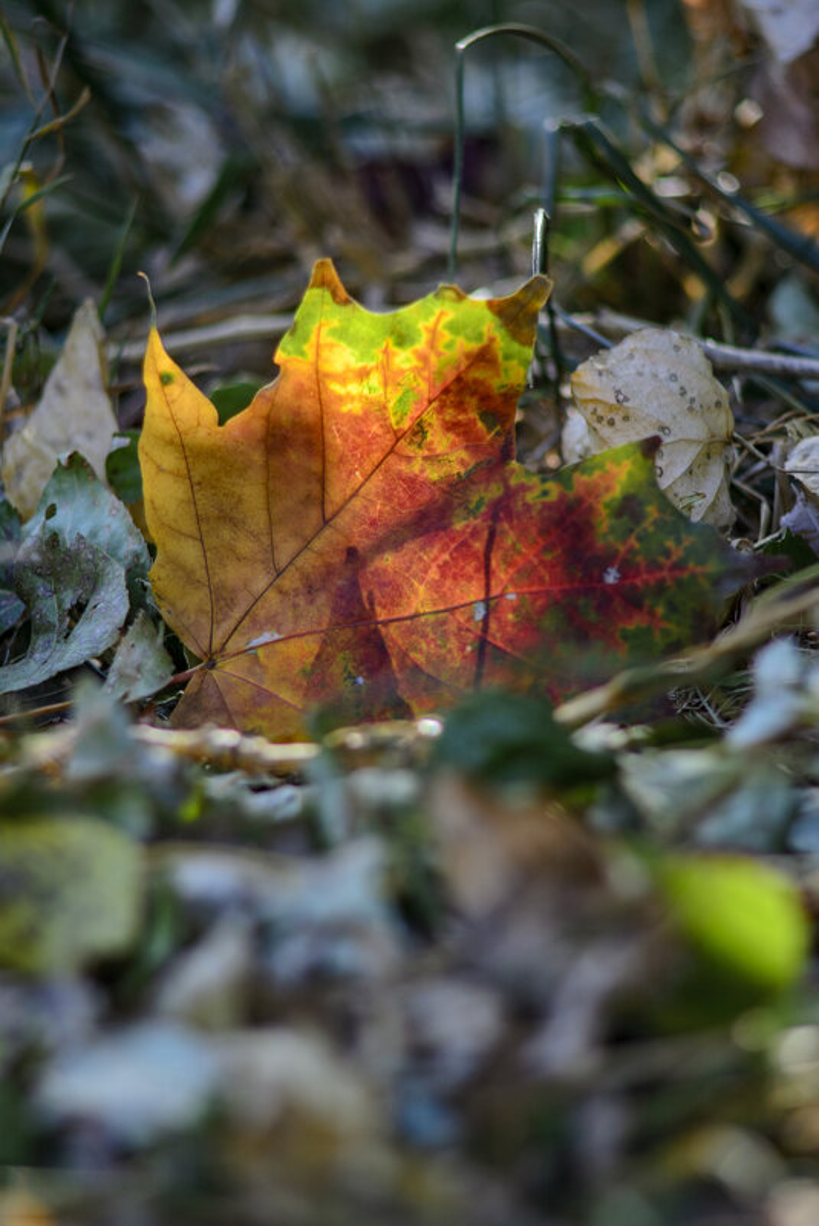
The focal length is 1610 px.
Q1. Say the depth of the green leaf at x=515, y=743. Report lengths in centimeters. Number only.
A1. 25.1

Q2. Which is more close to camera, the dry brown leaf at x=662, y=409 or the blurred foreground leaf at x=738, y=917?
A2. blurred foreground leaf

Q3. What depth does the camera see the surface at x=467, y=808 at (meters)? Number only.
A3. 0.224

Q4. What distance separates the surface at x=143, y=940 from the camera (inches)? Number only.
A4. 9.3

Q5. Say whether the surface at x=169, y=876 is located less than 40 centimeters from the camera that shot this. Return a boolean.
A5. true

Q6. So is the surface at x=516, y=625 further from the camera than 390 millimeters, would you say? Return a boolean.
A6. false

